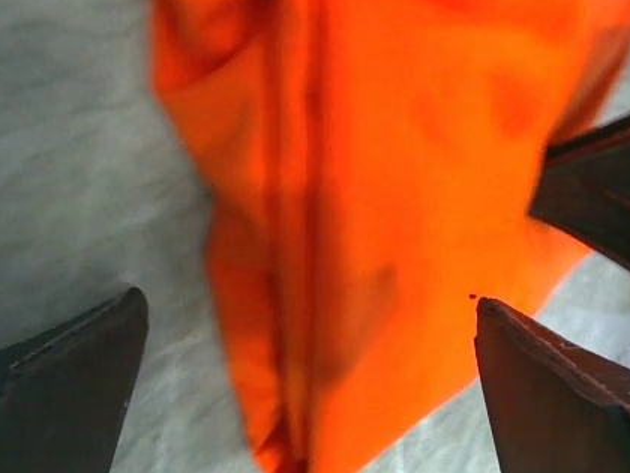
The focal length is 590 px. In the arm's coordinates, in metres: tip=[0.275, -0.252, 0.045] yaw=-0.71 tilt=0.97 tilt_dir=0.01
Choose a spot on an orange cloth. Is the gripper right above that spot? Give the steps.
Orange cloth: pixel (380, 42)
Spot straight below the gripper: (256, 287)
Offset right in the image ≈ 0.020 m
Offset up in the image ≈ 0.064 m
Image right, in the arm's axes = (cos(yaw), sin(yaw)) = (cos(-0.71), sin(-0.71)) = (0.758, -0.652)
Image up, in the arm's axes = (-sin(yaw), cos(yaw)) = (0.652, 0.758)
Move = offset right * image right + offset up * image up = 0.020 * (0.758, -0.652) + 0.064 * (0.652, 0.758) = (0.057, 0.035) m
Target = tip + move = (0.275, -0.252) + (0.057, 0.035) = (0.332, -0.217) m
Length of the move = sqrt(0.057^2 + 0.035^2) = 0.067 m
Lined up (within 0.02 m)? 0.067 >= 0.02, so no
